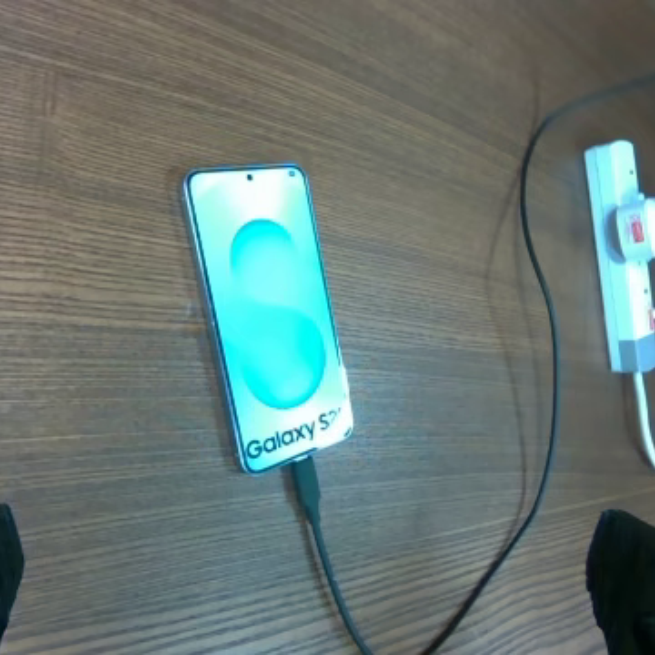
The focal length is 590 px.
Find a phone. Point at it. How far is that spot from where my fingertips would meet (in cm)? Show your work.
Where the fingertips would meet: at (308, 538), depth ≈ 9.5 cm
Phone: at (250, 201), depth ≈ 28.5 cm
Forward = object depth − fingertip depth = 28.5 − 9.5 = 19.0 cm
Right of the fingertips ≈ -3.0 cm
Down from the fingertips ≈ -9.6 cm
Straight-line distance = √(forward² + right² + down²) = √(19.0² + (-3.0)² + (-9.6)²) = 21.5 cm
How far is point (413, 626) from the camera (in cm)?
35.4
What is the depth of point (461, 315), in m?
0.40
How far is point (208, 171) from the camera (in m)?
0.27
